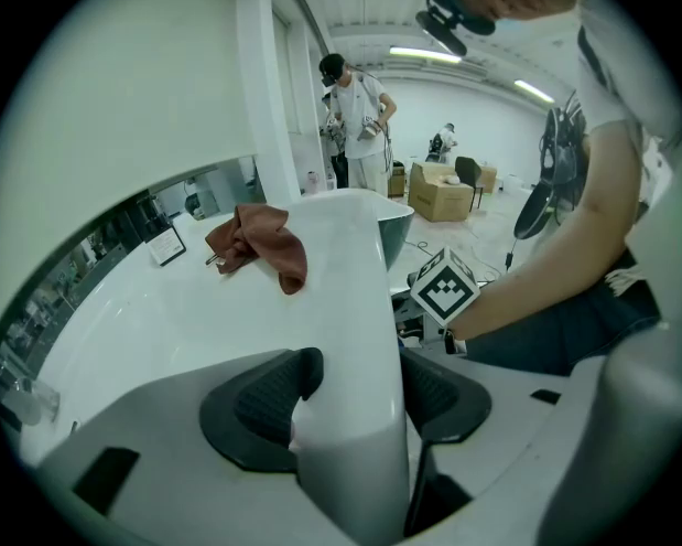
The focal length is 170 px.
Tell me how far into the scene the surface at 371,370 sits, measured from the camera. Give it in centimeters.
7.8 cm
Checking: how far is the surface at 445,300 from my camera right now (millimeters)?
182 mm
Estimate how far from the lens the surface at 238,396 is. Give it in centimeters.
4.4 cm
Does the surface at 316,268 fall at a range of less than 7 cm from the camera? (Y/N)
N
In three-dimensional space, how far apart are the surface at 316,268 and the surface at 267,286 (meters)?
0.060 m
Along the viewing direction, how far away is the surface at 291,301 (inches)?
5.1 in
